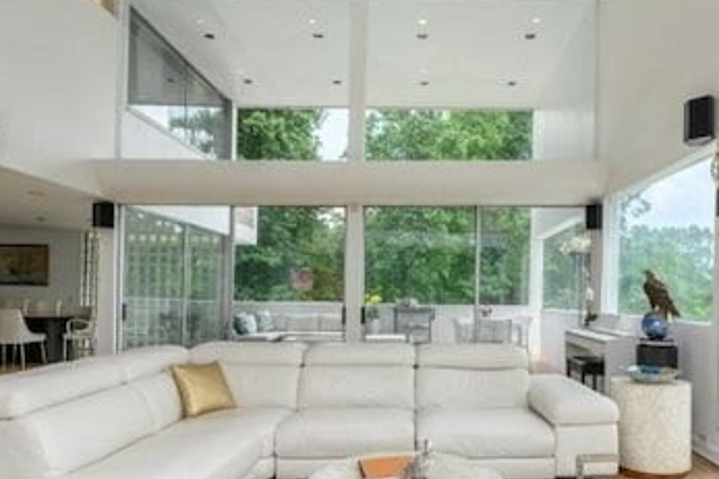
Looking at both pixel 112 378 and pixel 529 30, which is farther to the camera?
pixel 529 30

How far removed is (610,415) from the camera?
3.21 meters

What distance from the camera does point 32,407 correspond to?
104 inches

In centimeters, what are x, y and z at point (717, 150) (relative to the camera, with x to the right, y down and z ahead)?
(259, -64, 389)

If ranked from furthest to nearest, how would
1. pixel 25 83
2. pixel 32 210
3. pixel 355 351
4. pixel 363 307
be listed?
pixel 32 210, pixel 363 307, pixel 25 83, pixel 355 351

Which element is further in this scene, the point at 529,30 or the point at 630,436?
the point at 529,30

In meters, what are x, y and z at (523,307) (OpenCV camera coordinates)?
(2.15, 0.90, 7.12)

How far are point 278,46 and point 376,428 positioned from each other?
234 inches

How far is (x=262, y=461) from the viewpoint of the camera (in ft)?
10.9

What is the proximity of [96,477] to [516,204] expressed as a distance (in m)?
5.57

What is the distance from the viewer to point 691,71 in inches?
174

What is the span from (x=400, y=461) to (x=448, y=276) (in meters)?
4.78

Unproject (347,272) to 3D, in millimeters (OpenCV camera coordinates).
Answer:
(-116, 430, 6998)

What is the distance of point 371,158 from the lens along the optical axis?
7088 mm

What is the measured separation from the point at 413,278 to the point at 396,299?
334mm

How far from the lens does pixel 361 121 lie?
7.02 metres

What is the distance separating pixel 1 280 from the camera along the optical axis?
35.8 feet

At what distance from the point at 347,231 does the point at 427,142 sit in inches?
61.3

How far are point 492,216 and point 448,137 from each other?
1.18 m

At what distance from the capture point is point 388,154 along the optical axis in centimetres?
721

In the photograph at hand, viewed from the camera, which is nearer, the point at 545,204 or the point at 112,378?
the point at 112,378

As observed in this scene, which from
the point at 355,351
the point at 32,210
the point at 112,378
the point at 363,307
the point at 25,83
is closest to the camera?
the point at 112,378

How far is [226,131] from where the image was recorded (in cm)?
899
